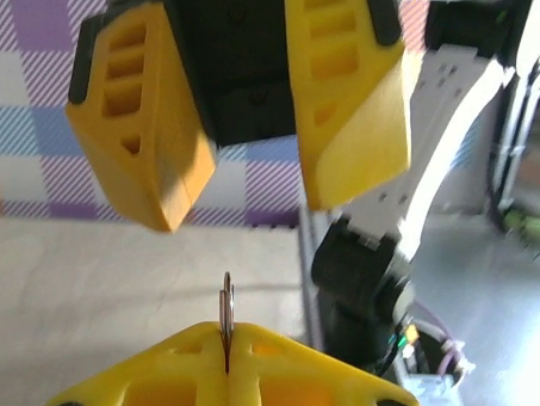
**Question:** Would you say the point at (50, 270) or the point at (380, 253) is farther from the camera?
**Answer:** The point at (50, 270)

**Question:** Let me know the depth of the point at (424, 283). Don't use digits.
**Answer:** Sixty-three centimetres

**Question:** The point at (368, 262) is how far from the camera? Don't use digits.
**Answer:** Forty-three centimetres

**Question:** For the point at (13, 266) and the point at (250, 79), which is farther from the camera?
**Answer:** The point at (13, 266)

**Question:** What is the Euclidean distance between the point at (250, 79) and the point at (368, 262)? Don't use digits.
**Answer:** Thirty centimetres

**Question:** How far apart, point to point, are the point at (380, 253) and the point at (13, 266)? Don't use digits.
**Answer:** Forty-nine centimetres

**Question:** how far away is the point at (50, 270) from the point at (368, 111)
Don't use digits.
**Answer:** Sixty-one centimetres

